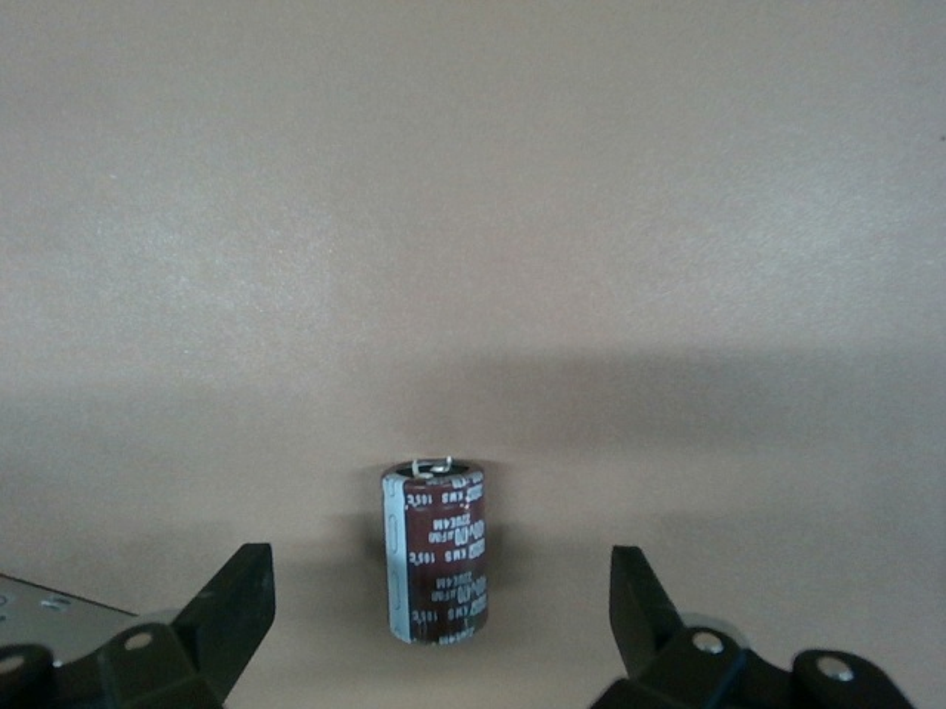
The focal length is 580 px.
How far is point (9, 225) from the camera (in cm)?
17.8
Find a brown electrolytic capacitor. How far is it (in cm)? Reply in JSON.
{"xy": [439, 554], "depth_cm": 15.6}
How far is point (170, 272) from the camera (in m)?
0.179
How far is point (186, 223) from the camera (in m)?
0.179
